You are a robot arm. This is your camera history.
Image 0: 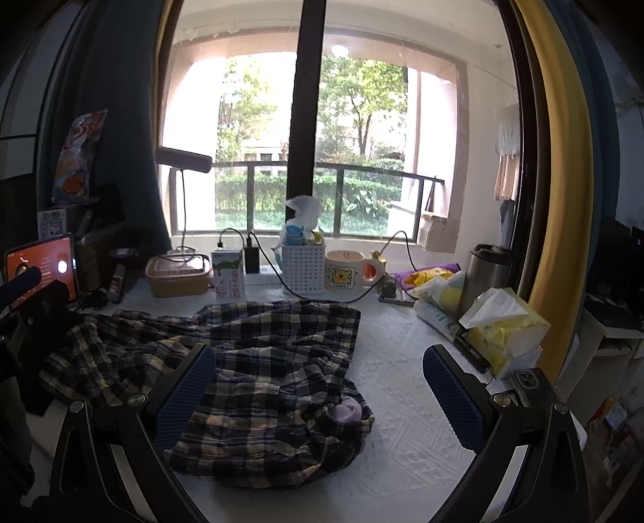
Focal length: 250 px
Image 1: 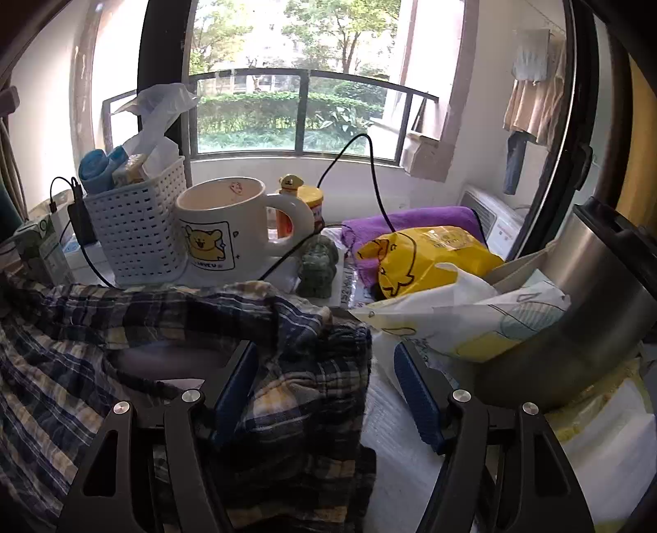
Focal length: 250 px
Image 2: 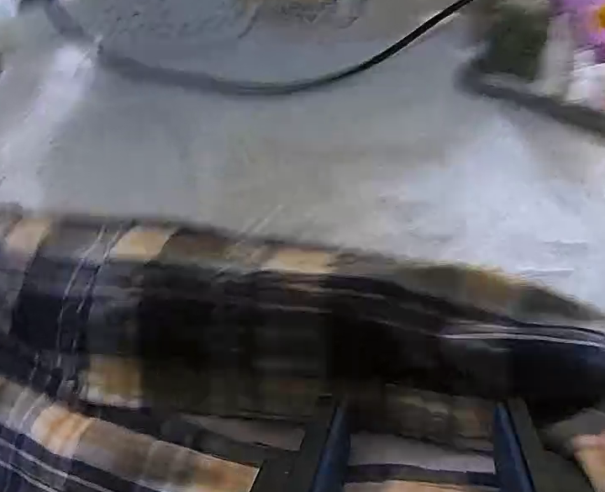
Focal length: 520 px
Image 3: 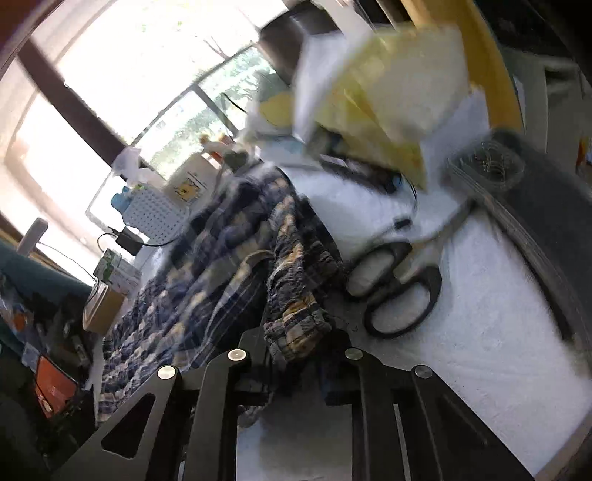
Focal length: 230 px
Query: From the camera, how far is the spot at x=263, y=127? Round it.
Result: 9 in
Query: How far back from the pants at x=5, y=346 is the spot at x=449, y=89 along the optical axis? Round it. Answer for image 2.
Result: 4 in
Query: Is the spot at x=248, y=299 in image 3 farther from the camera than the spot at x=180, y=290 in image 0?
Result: No
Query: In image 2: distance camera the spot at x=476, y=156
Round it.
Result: 8 in
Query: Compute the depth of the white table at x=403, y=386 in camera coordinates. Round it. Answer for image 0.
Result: 12 in
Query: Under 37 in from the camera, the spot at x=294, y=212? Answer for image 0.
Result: Yes
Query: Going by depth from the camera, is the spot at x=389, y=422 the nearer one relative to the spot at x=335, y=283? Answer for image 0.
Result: Yes
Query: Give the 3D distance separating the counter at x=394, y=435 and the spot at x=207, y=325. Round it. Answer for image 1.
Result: 5 in
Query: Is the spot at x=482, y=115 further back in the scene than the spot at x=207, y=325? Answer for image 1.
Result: Yes
